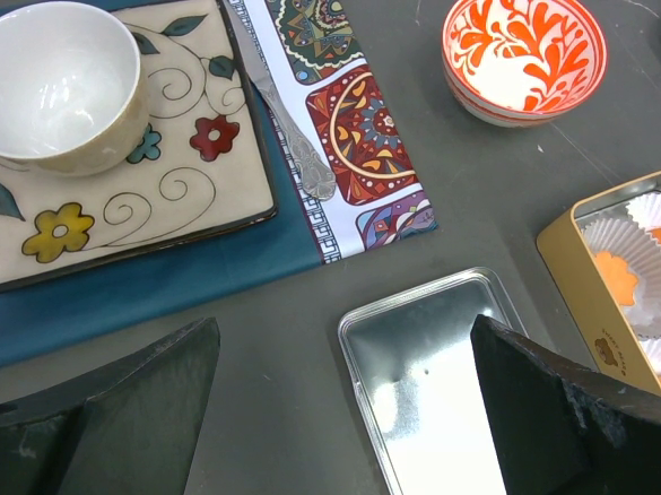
If one sentence says the placemat at (x=19, y=324) is not left of centre and another says the placemat at (x=19, y=324) is not right of centre, which sentence is correct, the first or the second? -> the second
Turning the photo upside down by flipping it top to bottom, on which side would the white bowl at (x=57, y=64) appear, right or left? -> left
Would the white bowl at (x=57, y=64) sit on the left once the photo is rotated through 180 degrees? -> no
Which direction, right or left, would a camera pan that heads away from the flowered plate at (x=192, y=183)? -> right
